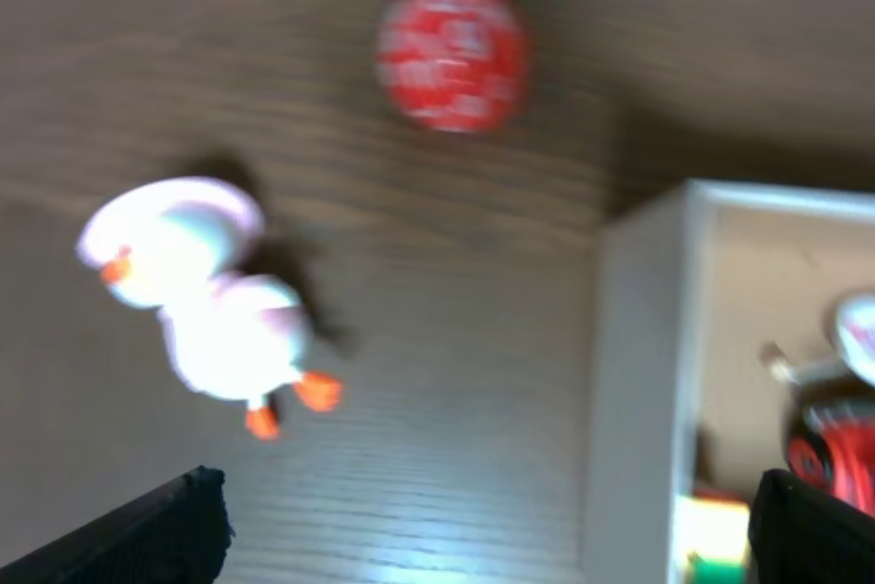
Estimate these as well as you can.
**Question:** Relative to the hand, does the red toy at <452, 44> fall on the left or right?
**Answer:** left

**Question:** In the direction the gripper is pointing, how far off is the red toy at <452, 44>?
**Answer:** approx. 7.1 inches

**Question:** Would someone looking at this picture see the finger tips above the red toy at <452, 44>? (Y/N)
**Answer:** N

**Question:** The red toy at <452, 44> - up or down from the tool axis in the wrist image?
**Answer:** up

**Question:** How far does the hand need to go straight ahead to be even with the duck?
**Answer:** approx. 5.5 inches

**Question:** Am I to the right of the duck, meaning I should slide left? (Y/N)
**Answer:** Y

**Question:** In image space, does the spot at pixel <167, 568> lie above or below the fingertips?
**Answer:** below

